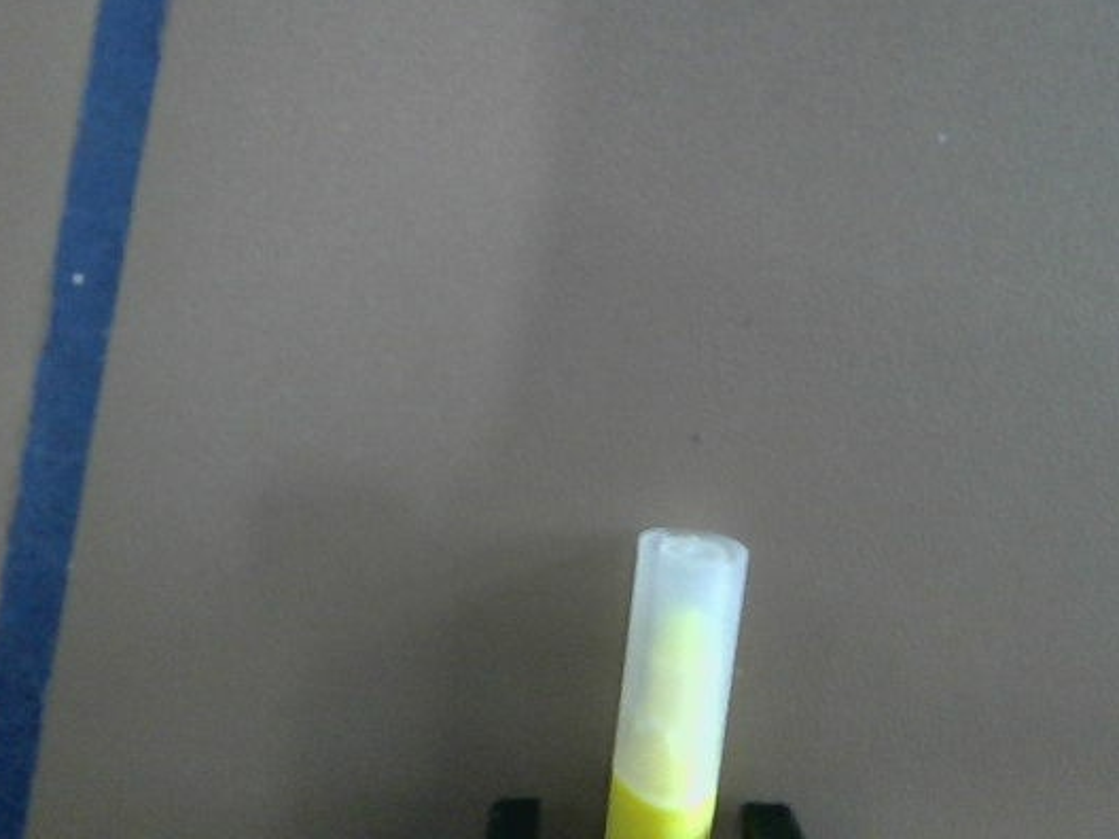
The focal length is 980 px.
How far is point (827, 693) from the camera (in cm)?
15.0
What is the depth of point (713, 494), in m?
0.147
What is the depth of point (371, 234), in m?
0.143
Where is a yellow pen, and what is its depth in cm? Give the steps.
Pixel: (689, 573)
Opposite edges: (624, 681), (727, 694)
Size in pixels = √((727 - 624)² + (694 - 681)²) = 104 px
Actual size ≈ 1.5 cm
Distance = focal length × actual size / size in pixels = 980 × 1.5 / 104 = 14.1 cm
